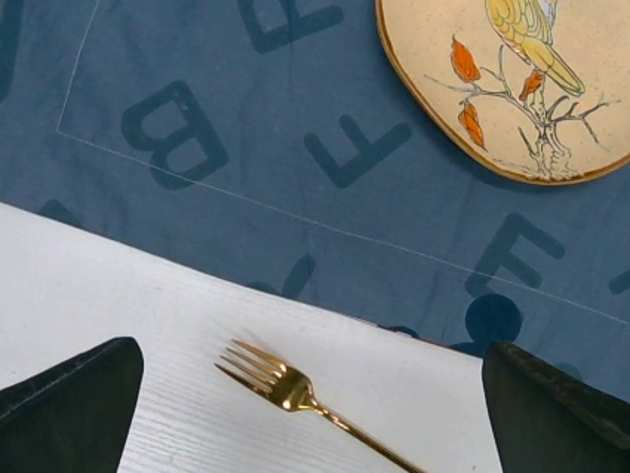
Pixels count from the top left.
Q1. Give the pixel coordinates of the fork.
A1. column 362, row 436

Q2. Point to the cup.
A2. not in the image

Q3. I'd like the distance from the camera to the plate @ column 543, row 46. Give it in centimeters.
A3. 35.2 centimeters

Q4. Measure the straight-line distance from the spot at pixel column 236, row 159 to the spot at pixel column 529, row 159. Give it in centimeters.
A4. 17.1 centimeters

